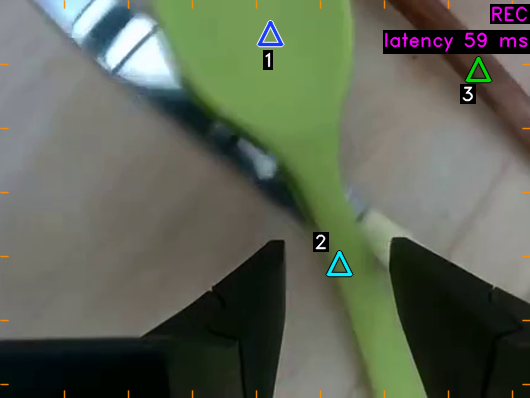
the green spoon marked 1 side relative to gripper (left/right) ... Left.
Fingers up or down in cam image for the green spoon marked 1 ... Up.
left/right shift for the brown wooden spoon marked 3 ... 4.6 cm right.
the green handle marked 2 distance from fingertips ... 0.5 cm.
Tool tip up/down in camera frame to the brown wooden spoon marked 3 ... Up.
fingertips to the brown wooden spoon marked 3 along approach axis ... 3.2 cm.
